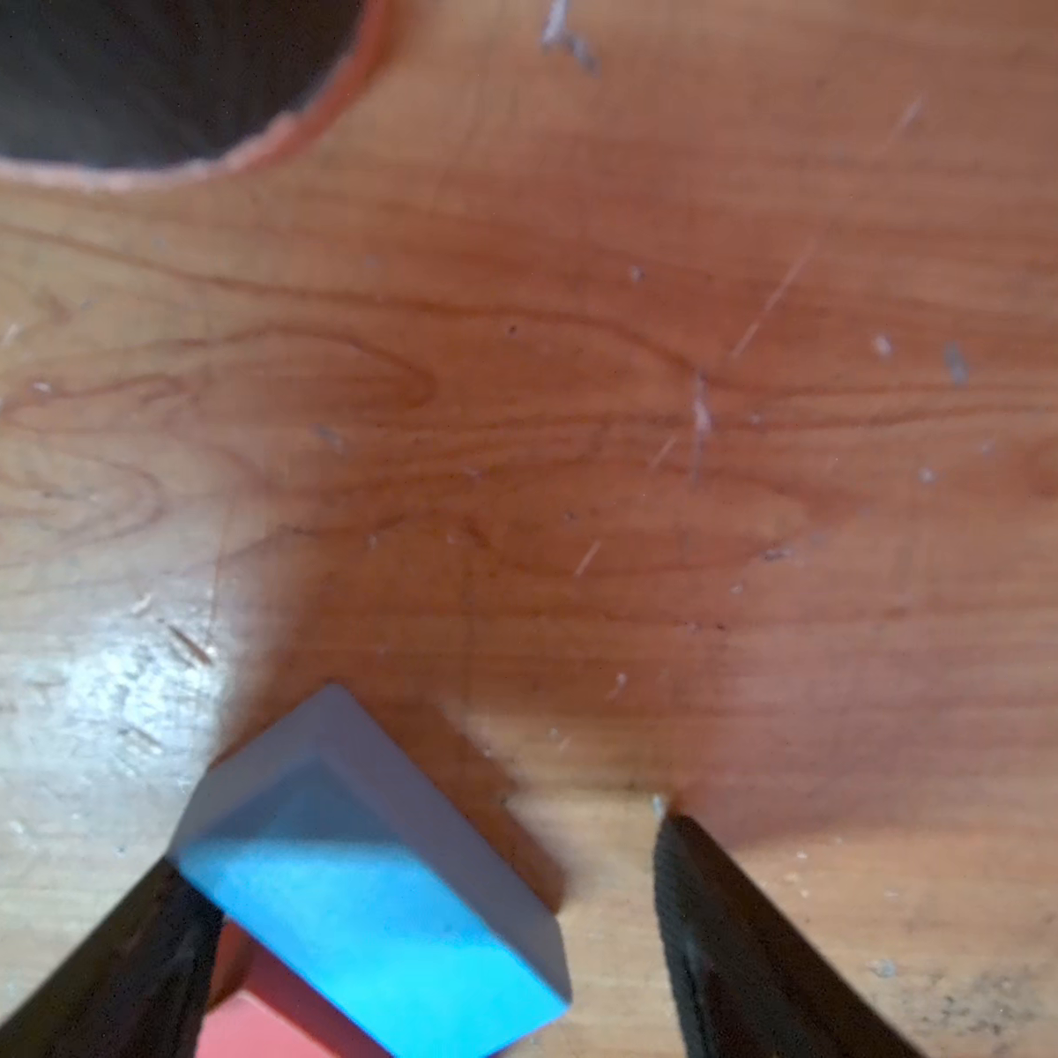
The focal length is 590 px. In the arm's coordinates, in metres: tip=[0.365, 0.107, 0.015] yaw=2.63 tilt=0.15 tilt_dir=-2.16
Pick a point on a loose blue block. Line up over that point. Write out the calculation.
Loose blue block: pixel (375, 879)
Where the gripper would land: (448, 855)
Error right in the picture ~ -0.010 m
Error up in the picture ~ 0.008 m, ignoring height (the point only appears below the landing spot because of the viewpoint)
Picture right, in the arm's axes = (cos(yaw), sin(yaw)) = (cos(2.63), sin(2.63)) = (-0.872, 0.490)
Picture up, in the arm's axes = (-sin(yaw), cos(yaw)) = (-0.490, -0.872)
Move = error right * picture right + error up * picture up = -0.010 * (-0.872, 0.490) + 0.008 * (-0.490, -0.872) = (0.005, -0.012) m
Goal = tip + move = (0.365, 0.107) + (0.005, -0.012) = (0.370, 0.095) m
Distance to move = sqrt(0.005**2 + (-0.012)**2) = 0.013 m
Lined up before the move (within 0.02 m)? 0.013 < 0.02, so yes
